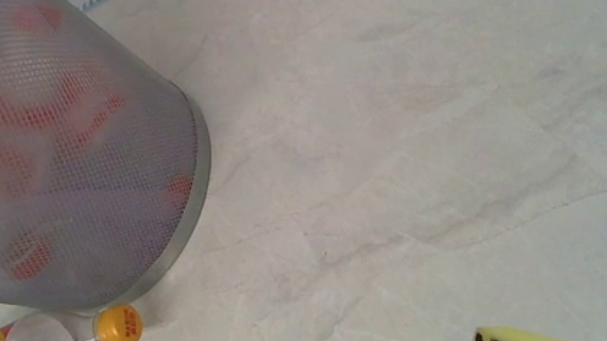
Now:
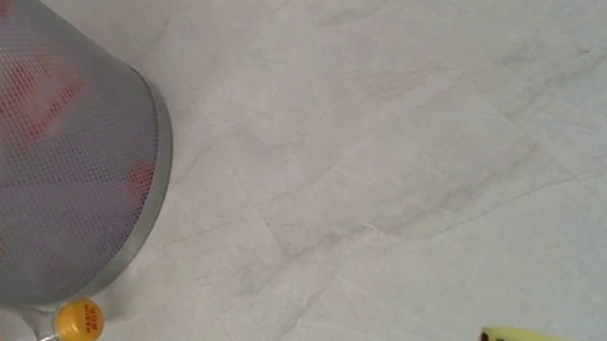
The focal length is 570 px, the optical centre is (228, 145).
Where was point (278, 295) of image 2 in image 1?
[315, 303]
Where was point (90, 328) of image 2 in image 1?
[129, 332]
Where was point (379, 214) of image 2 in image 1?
[416, 224]
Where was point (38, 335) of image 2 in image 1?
[76, 339]
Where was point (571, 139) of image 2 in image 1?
out of view
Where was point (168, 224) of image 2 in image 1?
[205, 233]
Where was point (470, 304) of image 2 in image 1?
[509, 313]
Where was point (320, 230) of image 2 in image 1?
[357, 239]
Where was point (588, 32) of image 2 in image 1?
out of view
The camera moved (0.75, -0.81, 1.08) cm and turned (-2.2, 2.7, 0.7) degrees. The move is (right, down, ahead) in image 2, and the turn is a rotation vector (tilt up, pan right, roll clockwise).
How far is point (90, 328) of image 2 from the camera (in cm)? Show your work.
In image 1: (129, 332)
Lens distortion: small
With the camera's turn undone = (129, 332) rotated by (2.2, -2.7, -0.7) degrees = (105, 311)
Parallax in y = 311 - 328 = -17 px
Pixels from centre = 311 - 145 = 166 px
Depth = (focal length × move down - pixels from centre × move ahead) / parallax = (570 × (-0.81) - 166 × 1.08) / (-17) = (-461.7 - 179.28) / (-17) = -640.98 / (-17) = 37.7 cm
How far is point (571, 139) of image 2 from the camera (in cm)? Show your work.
In image 1: out of view, so can't triangulate
Estimated depth ≈ 28.3 cm
